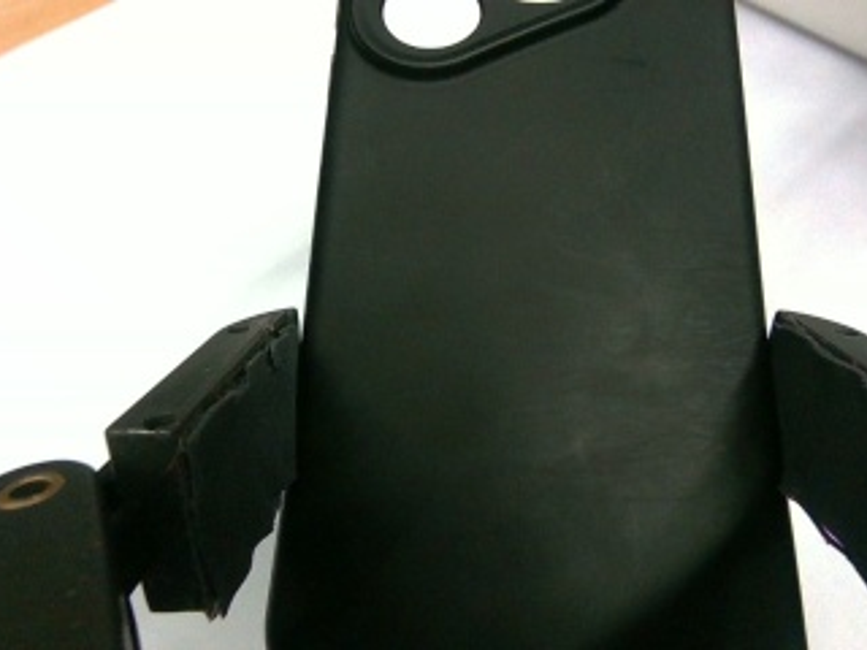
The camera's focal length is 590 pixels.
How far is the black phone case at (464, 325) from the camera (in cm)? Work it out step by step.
Actual size ≈ 6.7 cm
Opposite edges: (304, 325), (762, 325)
Size in pixels = 762 - 304 = 458 px
Depth = focal length × actual size / size in pixels = 590 × 6.7 / 458 = 8.6 cm
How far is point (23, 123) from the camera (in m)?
0.26
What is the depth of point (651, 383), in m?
0.08
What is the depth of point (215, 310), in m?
0.21
